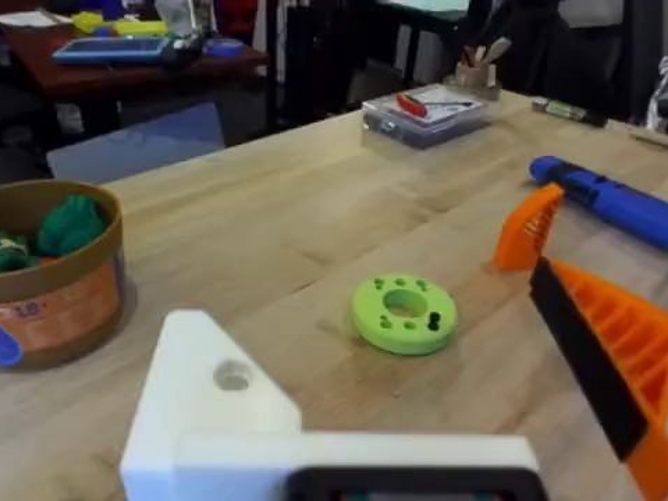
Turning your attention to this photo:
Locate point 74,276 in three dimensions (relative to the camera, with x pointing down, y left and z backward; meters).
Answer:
(0.018, 0.180, -0.339)

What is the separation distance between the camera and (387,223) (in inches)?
23.28

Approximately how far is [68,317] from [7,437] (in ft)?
0.283

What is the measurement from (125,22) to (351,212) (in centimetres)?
151.1

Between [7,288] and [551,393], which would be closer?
[7,288]

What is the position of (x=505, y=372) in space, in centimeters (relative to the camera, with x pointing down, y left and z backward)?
(9.6, -13.5, -41.0)

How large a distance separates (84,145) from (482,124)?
1.157m

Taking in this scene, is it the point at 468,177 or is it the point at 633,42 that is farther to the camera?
the point at 633,42

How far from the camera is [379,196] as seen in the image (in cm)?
64.3

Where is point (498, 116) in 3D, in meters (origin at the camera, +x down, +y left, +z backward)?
(-0.238, -0.291, -0.924)

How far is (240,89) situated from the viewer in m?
3.665

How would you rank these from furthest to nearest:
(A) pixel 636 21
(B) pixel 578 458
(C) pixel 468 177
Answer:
1. (A) pixel 636 21
2. (C) pixel 468 177
3. (B) pixel 578 458

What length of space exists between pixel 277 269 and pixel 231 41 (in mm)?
1430

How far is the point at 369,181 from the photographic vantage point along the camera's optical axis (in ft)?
2.229

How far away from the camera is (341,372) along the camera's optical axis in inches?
15.55

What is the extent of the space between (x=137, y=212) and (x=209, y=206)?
0.083m

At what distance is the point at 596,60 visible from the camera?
1.467 metres

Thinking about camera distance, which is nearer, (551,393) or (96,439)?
(96,439)

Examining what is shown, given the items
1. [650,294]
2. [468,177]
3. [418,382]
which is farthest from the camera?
[468,177]

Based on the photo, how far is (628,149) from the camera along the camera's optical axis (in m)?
0.831

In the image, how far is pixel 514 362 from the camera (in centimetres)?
41.9

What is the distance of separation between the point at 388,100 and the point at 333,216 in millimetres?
326

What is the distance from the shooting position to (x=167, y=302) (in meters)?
0.447
